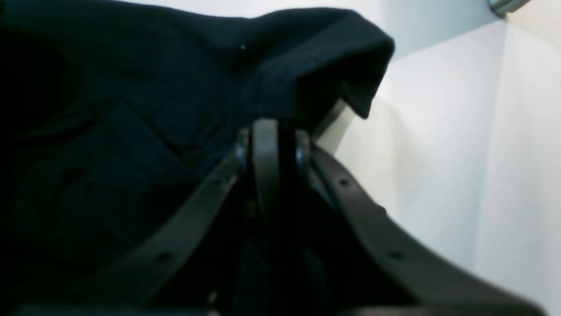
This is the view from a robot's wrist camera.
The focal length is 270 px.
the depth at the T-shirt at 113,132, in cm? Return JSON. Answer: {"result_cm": 15.6}
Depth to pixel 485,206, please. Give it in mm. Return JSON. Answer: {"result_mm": 225}
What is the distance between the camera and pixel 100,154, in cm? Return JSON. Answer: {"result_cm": 15.3}
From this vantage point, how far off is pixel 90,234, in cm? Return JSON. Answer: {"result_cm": 14.2}
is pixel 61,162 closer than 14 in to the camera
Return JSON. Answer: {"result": true}
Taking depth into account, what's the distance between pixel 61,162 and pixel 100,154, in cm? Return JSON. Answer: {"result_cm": 1.9}
